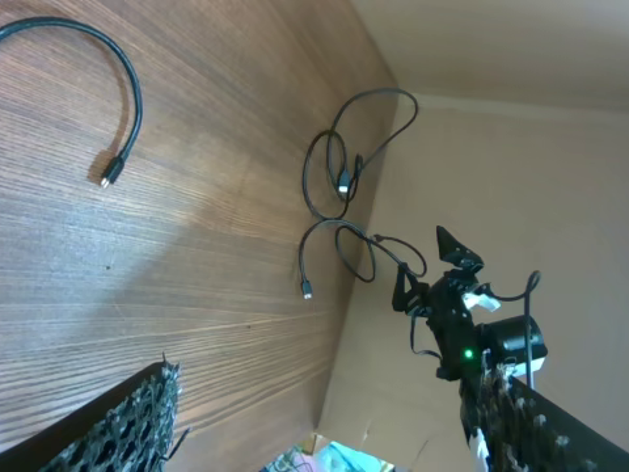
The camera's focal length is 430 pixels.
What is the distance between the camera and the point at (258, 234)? 58 cm
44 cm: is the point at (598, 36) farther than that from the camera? yes
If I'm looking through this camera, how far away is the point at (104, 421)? 7 cm
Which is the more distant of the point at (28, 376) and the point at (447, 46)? the point at (447, 46)
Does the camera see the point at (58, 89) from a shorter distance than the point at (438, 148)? yes
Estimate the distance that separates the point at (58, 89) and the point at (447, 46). 61 cm
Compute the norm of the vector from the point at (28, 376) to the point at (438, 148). 80 cm
